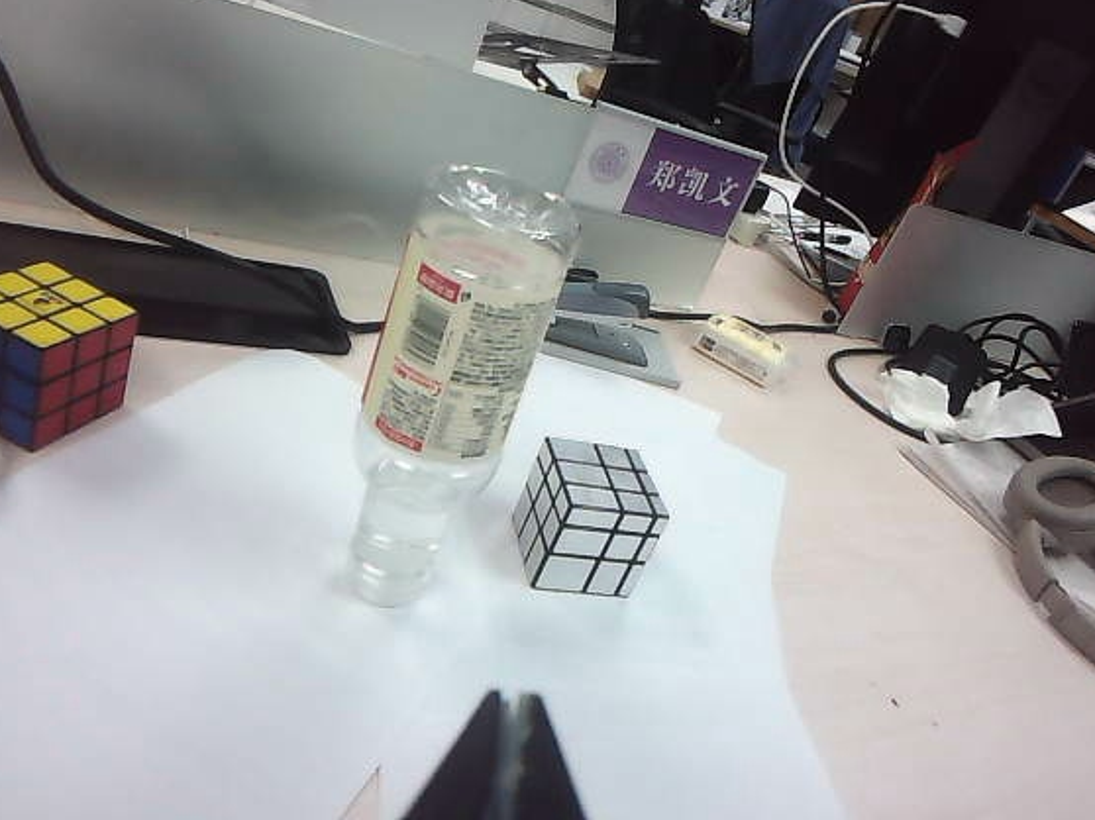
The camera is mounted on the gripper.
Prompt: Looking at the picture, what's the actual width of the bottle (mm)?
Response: The bottle is roughly 61 millimetres across.

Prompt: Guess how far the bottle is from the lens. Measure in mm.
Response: Measured from the camera, the bottle is 339 millimetres away.

